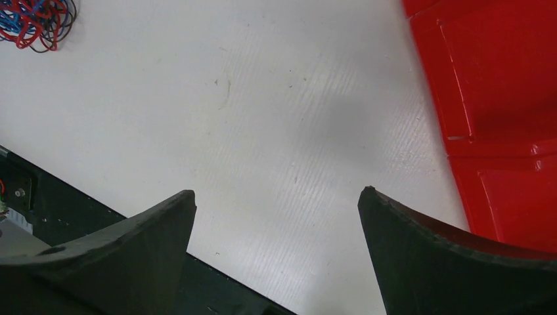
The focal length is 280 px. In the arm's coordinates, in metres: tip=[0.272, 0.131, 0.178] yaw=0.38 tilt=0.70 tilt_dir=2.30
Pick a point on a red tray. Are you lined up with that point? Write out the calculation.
Red tray: pixel (486, 39)
Going straight down, the gripper lands at: (319, 140)
Offset right in the picture ≈ 0.140 m
Offset up in the picture ≈ 0.094 m
Picture right, in the arm's axes = (cos(yaw), sin(yaw)) = (cos(0.38), sin(0.38)) = (0.929, 0.371)
Picture up, in the arm's axes = (-sin(yaw), cos(yaw)) = (-0.371, 0.929)
Move = offset right × picture right + offset up × picture up = 0.140 × (0.929, 0.371) + 0.094 × (-0.371, 0.929) = (0.095, 0.139) m
Goal = tip + move = (0.272, 0.131) + (0.095, 0.139) = (0.367, 0.270) m
Distance to move = √(0.095² + 0.139²) = 0.168 m
Lined up (within 0.02 m)? 0.168 ≥ 0.02, so no
